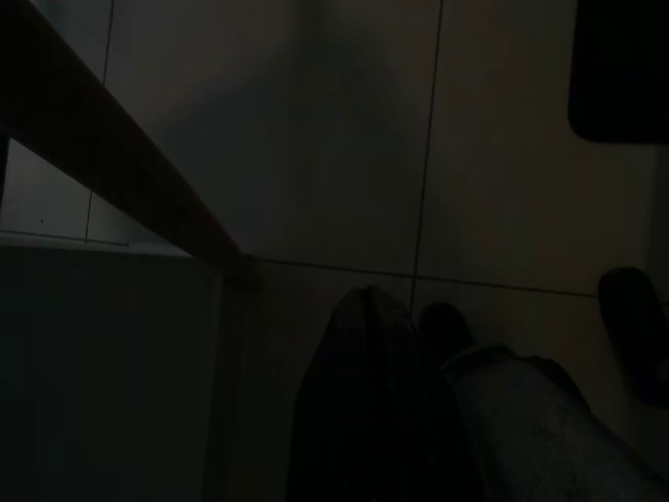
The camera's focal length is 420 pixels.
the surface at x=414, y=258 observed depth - 65.9 cm
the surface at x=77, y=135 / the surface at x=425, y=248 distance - 52.9 cm
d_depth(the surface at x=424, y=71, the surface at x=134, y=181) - 39.9 cm
